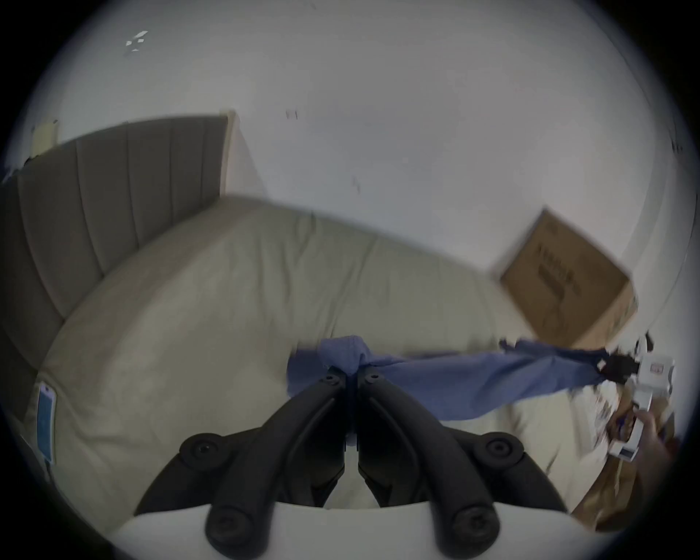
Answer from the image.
Depth of the point at x=307, y=415 from the viewer? Answer: 66mm
What's the z-distance of the point at x=262, y=330 from the camera? Answer: 350mm
Is the point at x=186, y=335 more remote from the camera than the point at x=246, y=315? (Y/N) Answer: N
